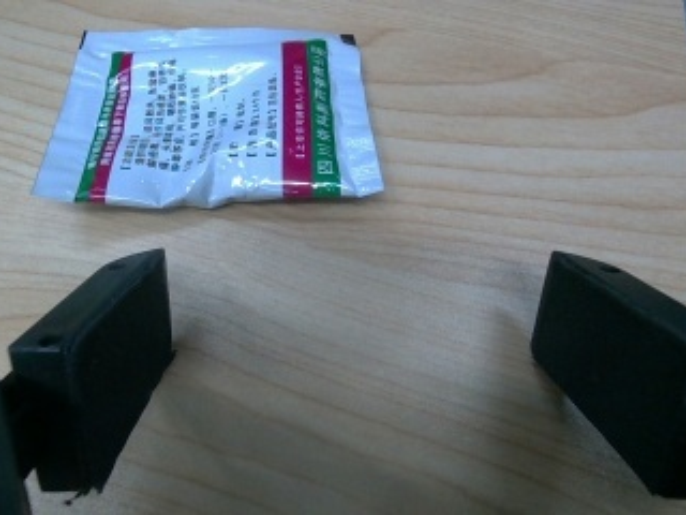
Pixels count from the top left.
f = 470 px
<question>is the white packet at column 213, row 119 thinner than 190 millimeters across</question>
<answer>yes</answer>
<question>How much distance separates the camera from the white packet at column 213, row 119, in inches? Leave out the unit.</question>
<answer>4.8</answer>
